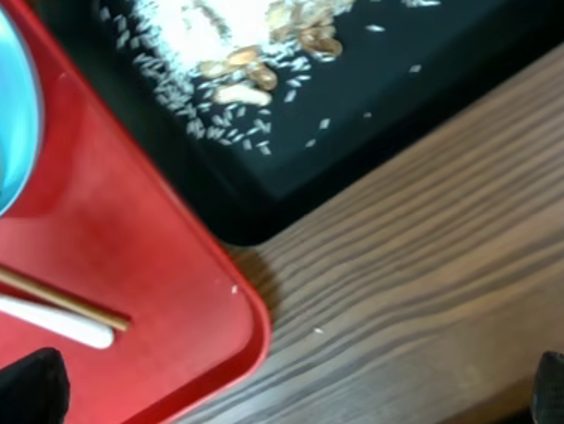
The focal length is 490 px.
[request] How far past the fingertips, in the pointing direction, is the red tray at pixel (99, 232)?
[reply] 8.7 in.
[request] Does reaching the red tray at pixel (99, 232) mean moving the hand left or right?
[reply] Left.
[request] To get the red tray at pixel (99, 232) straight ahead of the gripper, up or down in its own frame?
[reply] Down.
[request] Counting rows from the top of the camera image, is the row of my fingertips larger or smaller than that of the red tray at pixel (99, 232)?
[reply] Larger.
